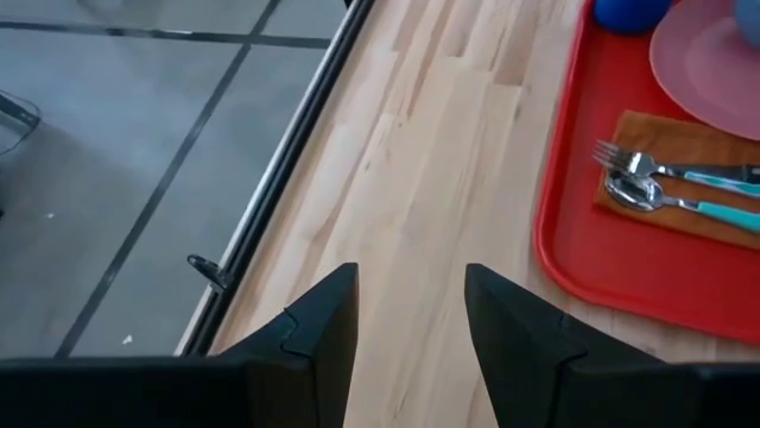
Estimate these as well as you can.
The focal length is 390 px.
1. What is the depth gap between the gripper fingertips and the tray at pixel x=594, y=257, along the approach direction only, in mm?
254
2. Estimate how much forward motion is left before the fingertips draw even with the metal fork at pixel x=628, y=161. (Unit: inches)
12.1
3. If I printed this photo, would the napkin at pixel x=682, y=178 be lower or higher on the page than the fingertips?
higher
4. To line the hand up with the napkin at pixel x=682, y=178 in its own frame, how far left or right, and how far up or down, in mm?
right by 293, down by 40
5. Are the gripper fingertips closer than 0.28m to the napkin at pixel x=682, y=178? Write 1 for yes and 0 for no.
0
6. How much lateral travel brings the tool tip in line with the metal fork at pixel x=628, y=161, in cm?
right by 25.1
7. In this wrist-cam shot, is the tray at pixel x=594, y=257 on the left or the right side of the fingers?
right
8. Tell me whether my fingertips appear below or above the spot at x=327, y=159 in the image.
below
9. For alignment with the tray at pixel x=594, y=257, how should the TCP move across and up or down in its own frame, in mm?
right by 203, down by 114
